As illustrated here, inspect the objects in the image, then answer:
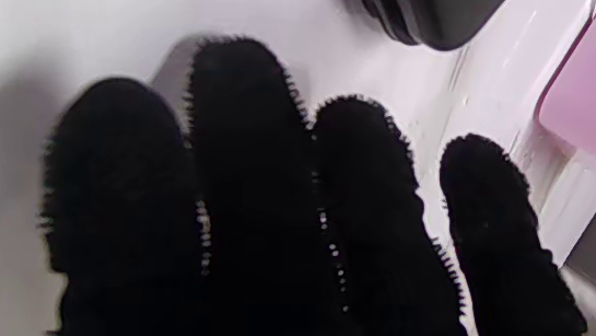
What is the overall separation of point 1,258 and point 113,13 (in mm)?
49

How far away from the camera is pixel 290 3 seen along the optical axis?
133mm

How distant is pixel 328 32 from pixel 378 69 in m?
0.027

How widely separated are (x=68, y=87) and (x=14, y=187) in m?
0.020

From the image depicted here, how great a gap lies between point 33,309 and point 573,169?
35.4 cm

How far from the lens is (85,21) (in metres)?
0.108

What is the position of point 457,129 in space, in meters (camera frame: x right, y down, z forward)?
(0.061, -0.015, 0.224)

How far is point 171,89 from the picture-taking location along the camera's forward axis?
4.93 inches

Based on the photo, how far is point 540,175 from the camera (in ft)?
1.104

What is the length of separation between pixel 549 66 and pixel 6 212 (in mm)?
219

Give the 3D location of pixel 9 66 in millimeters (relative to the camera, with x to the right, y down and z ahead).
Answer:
(-42, -15, 104)

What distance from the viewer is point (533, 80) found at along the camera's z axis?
249 millimetres

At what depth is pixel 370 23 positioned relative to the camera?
0.154 meters

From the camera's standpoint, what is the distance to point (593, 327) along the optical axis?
544mm

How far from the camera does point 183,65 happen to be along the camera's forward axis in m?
0.124

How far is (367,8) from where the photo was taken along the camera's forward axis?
0.146m

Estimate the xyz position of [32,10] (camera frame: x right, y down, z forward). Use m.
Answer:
(-0.038, -0.023, 0.102)
